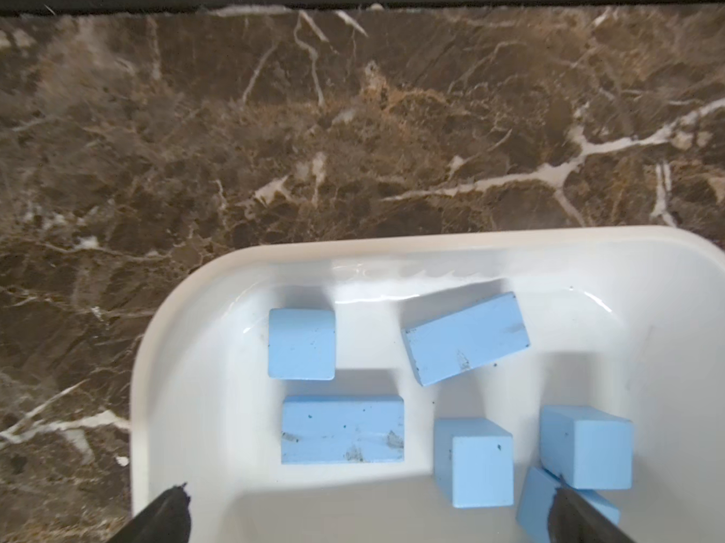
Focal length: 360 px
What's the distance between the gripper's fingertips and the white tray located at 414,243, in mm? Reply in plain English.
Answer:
The Euclidean distance from the gripper fingertips to the white tray located at 414,243 is 82 millimeters.
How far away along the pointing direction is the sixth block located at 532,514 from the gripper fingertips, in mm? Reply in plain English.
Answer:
Moving straight along its axis, the tool tip reaches the level of the sixth block located at 532,514 after 57 millimeters.
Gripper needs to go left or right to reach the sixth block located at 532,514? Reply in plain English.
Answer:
The sixth block located at 532,514 is positioned to the gripper's right.
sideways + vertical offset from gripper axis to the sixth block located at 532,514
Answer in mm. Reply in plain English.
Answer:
Aligning the claw with the sixth block located at 532,514 in gripper coordinates takes 84 millimeters right and 86 millimeters down.
